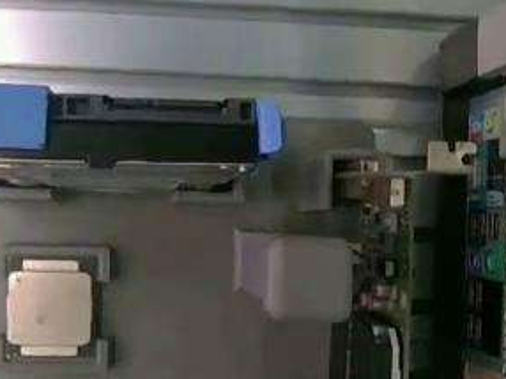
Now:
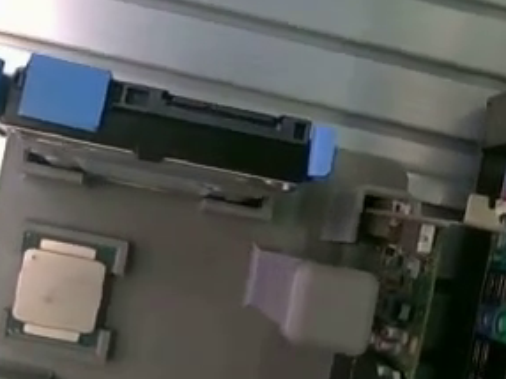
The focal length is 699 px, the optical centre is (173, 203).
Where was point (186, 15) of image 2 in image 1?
[127, 13]
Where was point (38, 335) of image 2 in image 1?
[36, 356]
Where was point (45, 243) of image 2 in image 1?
[27, 264]
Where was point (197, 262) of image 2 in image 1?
[181, 256]
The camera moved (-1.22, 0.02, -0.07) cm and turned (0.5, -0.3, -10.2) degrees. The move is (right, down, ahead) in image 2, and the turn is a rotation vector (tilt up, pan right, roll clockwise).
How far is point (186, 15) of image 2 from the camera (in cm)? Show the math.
In image 1: (127, 13)
Lens distortion: small
Corrected for the turn = (127, 13) rotated by (-0.5, 0.3, 10.2) degrees = (164, 15)
Shift in x = 164 − 186 = -22 px
Pixels from centre = 164 − 173 = -9 px
Depth = (focal length × move right − pixels from centre × move ahead) / shift = (699 × (-1.22) − (-9) × (-0.07)) / (-22) = (-852.78 − 0.63) / (-22) = -853.41 / (-22) = 38.8 cm
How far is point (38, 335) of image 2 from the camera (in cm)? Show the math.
In image 1: (36, 356)
Lens distortion: small
Corrected for the turn = (36, 356) rotated by (-0.5, 0.3, 10.2) degrees = (14, 336)
Shift in x = 14 − 38 = -24 px
Pixels from centre = 14 − 173 = -159 px
Depth = (focal length × move right − pixels from centre × move ahead) / shift = (699 × (-1.22) − (-159) × (-0.07)) / (-24) = (-852.78 − 11.13) / (-24) = -863.91 / (-24) = 36.0 cm
